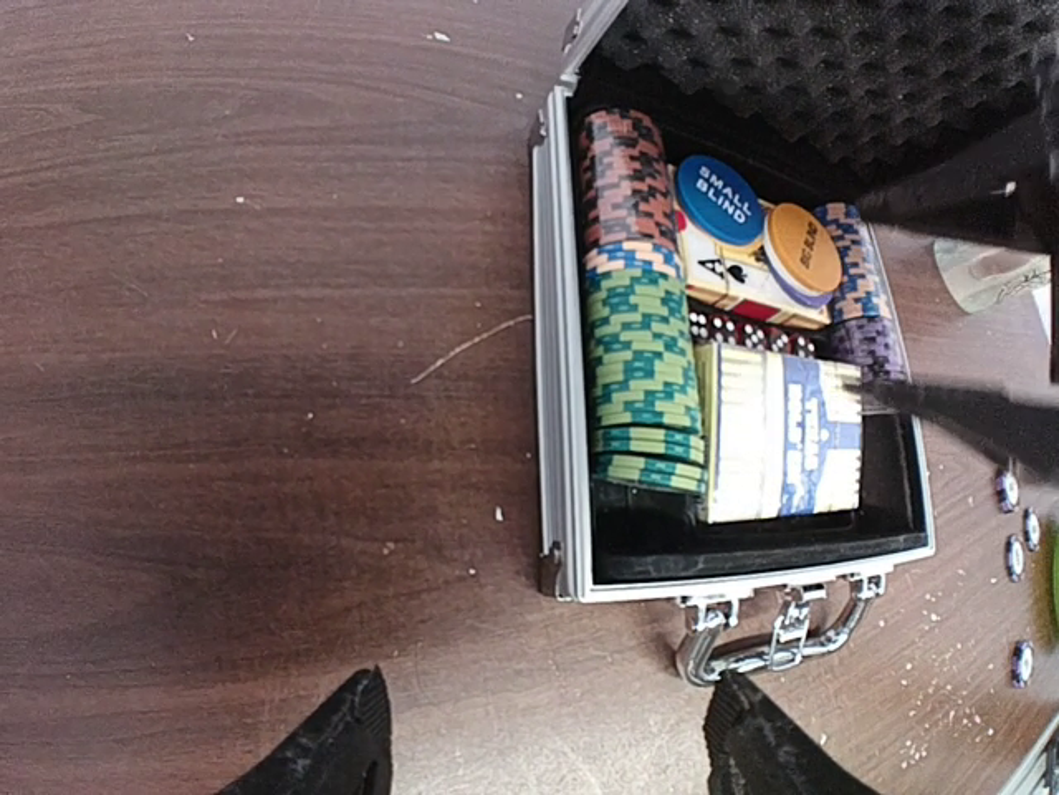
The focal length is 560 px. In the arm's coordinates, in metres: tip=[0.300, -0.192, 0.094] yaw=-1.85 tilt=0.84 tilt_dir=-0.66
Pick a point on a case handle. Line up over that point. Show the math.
Case handle: pixel (700, 661)
Where the gripper would land: (449, 658)
Gap right in the image: about 0.089 m
Gap up in the image: about -0.005 m
Image right, in the arm's axes = (cos(yaw), sin(yaw)) = (cos(-1.85), sin(-1.85)) = (-0.276, -0.961)
Image up, in the arm's axes = (-sin(yaw), cos(yaw)) = (0.961, -0.276)
Move = gap right * image right + gap up * image up = 0.089 * (-0.276, -0.961) + (-0.005) * (0.961, -0.276) = (-0.029, -0.084) m
New position = tip + move = (0.300, -0.192) + (-0.029, -0.084) = (0.271, -0.276) m
Length of the move = sqrt((-0.029)^2 + (-0.084)^2) = 0.089 m
Lined up before moving (within 0.02 m)? 0.089 >= 0.02, so no
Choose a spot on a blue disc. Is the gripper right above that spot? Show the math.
Blue disc: pixel (718, 199)
Where the gripper would land: (449, 658)
Gap right in the image: about 0.100 m
Gap up in the image: about 0.185 m
Image right, in the arm's axes = (cos(yaw), sin(yaw)) = (cos(-1.85), sin(-1.85)) = (-0.276, -0.961)
Image up, in the arm's axes = (-sin(yaw), cos(yaw)) = (0.961, -0.276)
Move = gap right * image right + gap up * image up = 0.100 * (-0.276, -0.961) + 0.185 * (0.961, -0.276) = (0.150, -0.147) m
New position = tip + move = (0.300, -0.192) + (0.150, -0.147) = (0.450, -0.339) m
Length of the move = sqrt(0.150^2 + (-0.147)^2) = 0.210 m
Lined up (within 0.02 m)? 0.210 >= 0.02, so no
